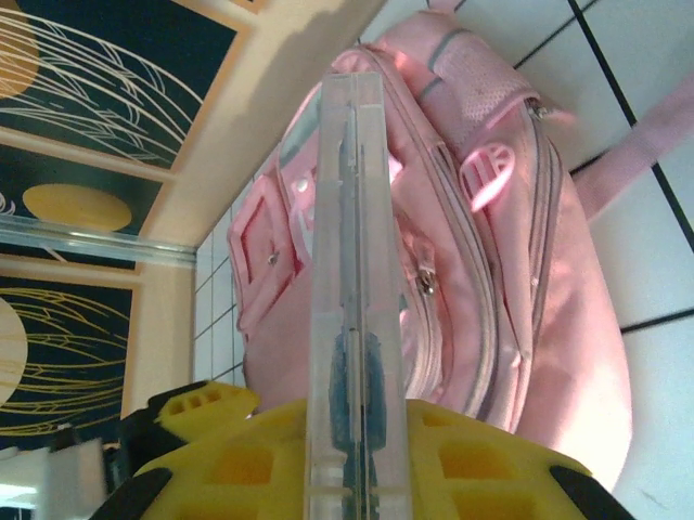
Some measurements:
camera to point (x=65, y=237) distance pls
85.4 centimeters

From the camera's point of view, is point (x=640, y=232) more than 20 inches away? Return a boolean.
false

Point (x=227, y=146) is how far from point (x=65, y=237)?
42.6 centimeters

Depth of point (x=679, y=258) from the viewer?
21.3 centimeters

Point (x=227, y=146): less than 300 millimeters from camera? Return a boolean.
false

